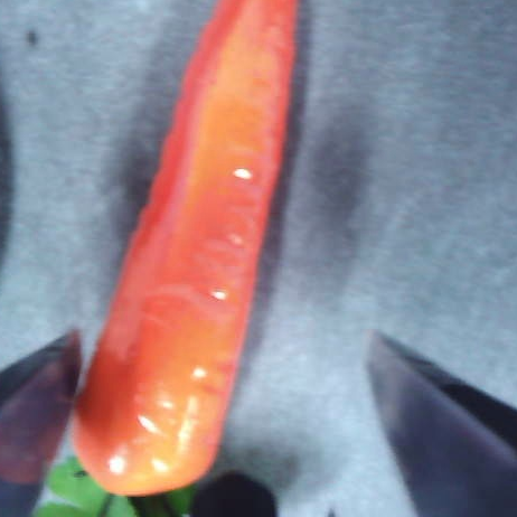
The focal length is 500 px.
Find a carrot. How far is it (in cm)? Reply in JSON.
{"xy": [153, 402], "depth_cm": 11.8}
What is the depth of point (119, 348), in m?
0.122
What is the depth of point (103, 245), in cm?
15.0
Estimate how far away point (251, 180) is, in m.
0.123
